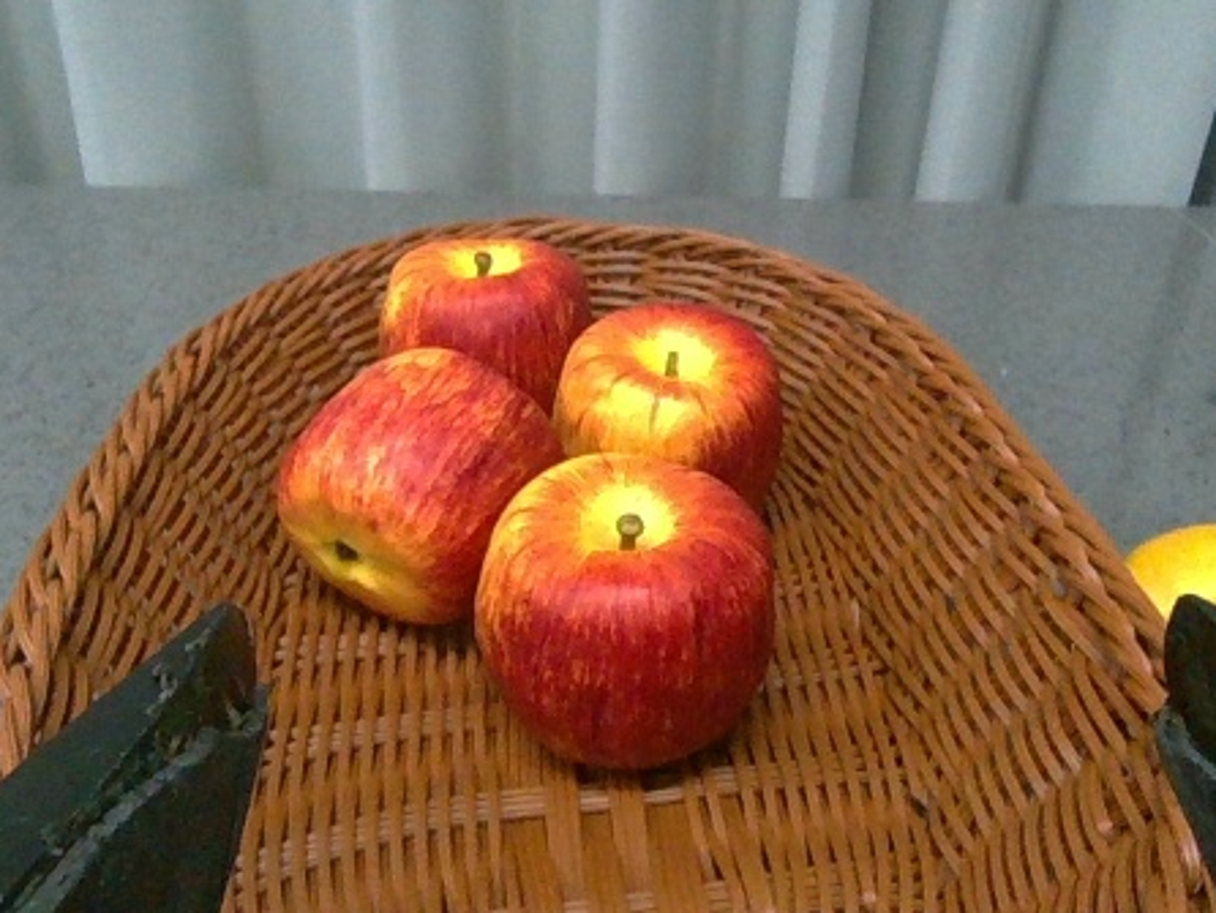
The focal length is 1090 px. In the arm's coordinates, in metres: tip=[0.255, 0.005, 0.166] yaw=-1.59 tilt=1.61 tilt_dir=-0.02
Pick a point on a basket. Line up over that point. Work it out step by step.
Basket: pixel (933, 832)
Spot straight below the gripper: below the image
Gap right in the image ≈ 0.068 m
Gap up in the image ≈ 0.084 m
Image right, in the arm's axes = (cos(yaw), sin(yaw)) = (cos(-1.59), sin(-1.59)) = (-0.019, -1.000)
Image up, in the arm's axes = (-sin(yaw), cos(yaw)) = (1.000, -0.019)
Move = gap right × image right + gap up × image up = 0.068 × (-0.019, -1.000) + 0.084 × (1.000, -0.019) = (0.083, -0.070) m
Target = tip + move = (0.255, 0.005) + (0.083, -0.070) = (0.338, -0.065) m
Length of the move = √(0.083² + (-0.070)²) = 0.109 m
Lined up to begin with (within 0.02 m)? 0.109 ≥ 0.02, so no
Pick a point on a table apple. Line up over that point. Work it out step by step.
Table apple: pixel (625, 595)
Spot straight below the gripper: below the image
Gap right in the image ≈ -0.001 m
Gap up in the image ≈ 0.099 m
Image right, in the arm's axes = (cos(yaw), sin(yaw)) = (cos(-1.59), sin(-1.59)) = (-0.019, -1.000)
Image up, in the arm's axes = (-sin(yaw), cos(yaw)) = (1.000, -0.019)
Move = gap right × image right + gap up × image up = -0.001 × (-0.019, -1.000) + 0.099 × (1.000, -0.019) = (0.099, -0.001) m
Target = tip + move = (0.255, 0.005) + (0.099, -0.001) = (0.354, 0.004) m
Length of the move = √(0.099² + (-0.001)²) = 0.099 m
Lined up to begin with (within 0.02 m)? 0.099 ≥ 0.02, so no
